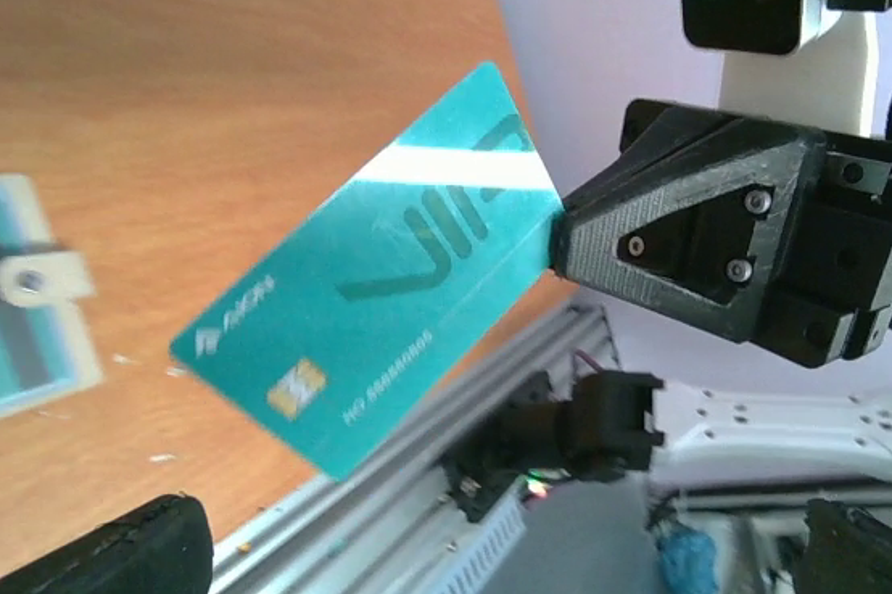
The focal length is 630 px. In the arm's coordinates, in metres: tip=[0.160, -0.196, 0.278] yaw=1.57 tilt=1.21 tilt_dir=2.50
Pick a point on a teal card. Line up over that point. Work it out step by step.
Teal card: at (374, 298)
Going straight down, the gripper lands: left of the image
Gap right in the image ≈ 0.000 m
Gap up in the image ≈ 0.045 m
Image right, in the arm's axes = (cos(yaw), sin(yaw)) = (cos(1.57), sin(1.57)) = (0.001, 1.000)
Image up, in the arm's axes = (-sin(yaw), cos(yaw)) = (-1.000, 0.001)
Move = gap right × image right + gap up × image up = 0.000 × (0.001, 1.000) + 0.045 × (-1.000, 0.001) = (-0.045, 0.000) m
Target = tip + move = (0.160, -0.196) + (-0.045, 0.000) = (0.115, -0.196) m
Distance to move = √((-0.045)² + 0.000²) = 0.045 m
Lined up already (within 0.02 m)? 0.045 ≥ 0.02, so no
